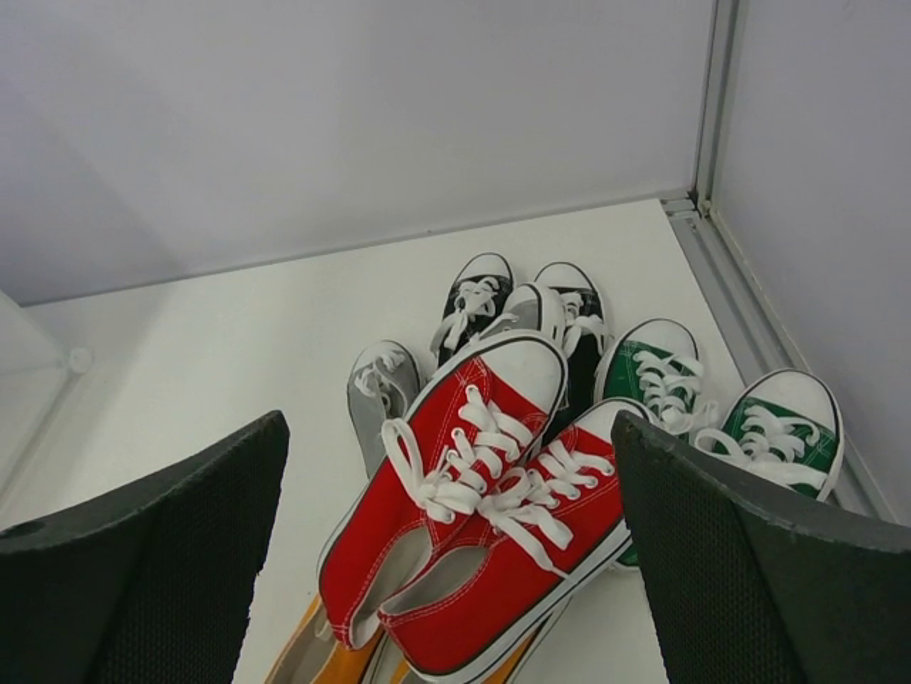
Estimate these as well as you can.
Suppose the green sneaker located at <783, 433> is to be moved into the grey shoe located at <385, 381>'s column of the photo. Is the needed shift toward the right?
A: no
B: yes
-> A
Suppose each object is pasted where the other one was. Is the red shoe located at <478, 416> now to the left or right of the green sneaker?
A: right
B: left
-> A
